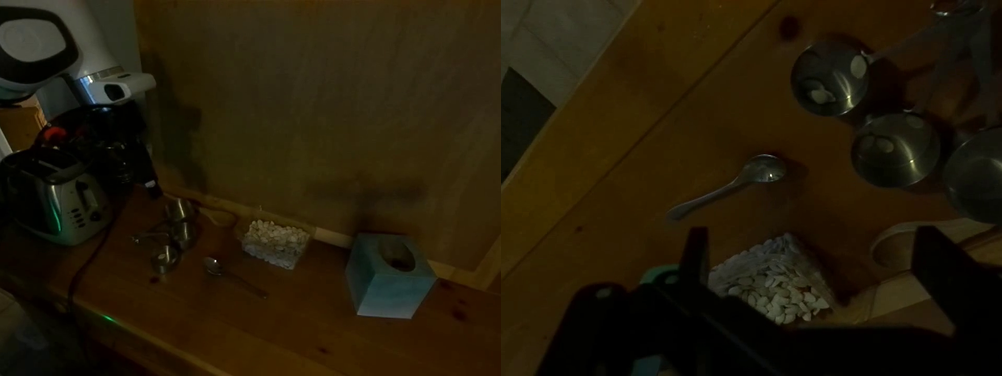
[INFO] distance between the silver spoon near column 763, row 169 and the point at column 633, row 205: 18.3 cm
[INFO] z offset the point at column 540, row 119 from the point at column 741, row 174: 110.9 cm
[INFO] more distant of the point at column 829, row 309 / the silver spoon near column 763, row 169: the point at column 829, row 309
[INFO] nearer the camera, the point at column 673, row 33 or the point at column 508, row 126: the point at column 673, row 33
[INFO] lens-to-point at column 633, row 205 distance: 46.6 cm
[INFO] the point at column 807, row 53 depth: 31.9 cm
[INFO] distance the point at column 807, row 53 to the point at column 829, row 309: 30.4 cm
